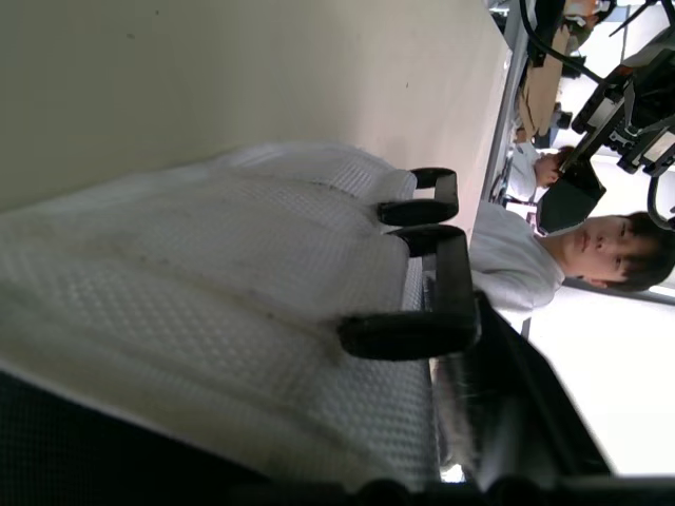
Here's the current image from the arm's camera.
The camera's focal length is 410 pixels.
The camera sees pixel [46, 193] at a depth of 7.4 centimeters.
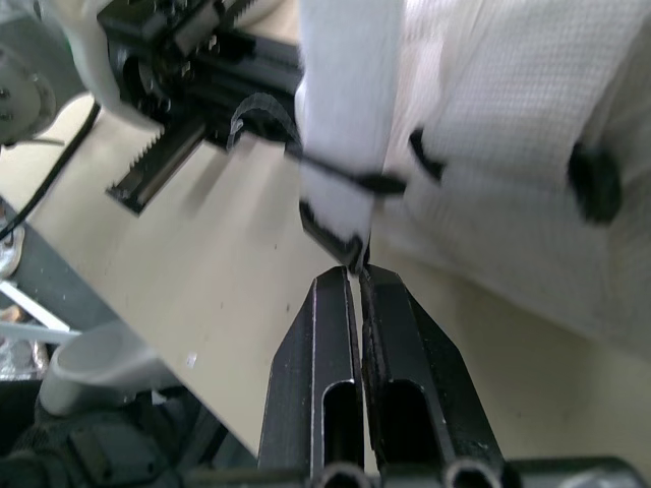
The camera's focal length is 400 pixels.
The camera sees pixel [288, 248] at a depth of 15.6 centimeters.
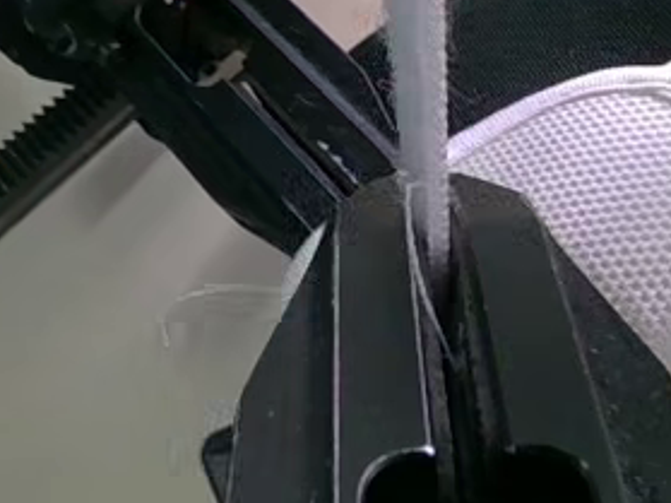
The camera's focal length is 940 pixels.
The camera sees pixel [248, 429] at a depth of 6.9 centimeters.
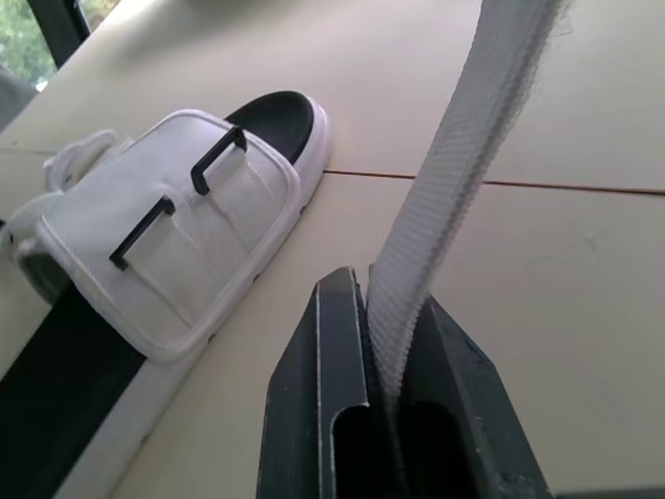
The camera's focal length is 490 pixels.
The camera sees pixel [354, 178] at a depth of 23.0 centimeters.
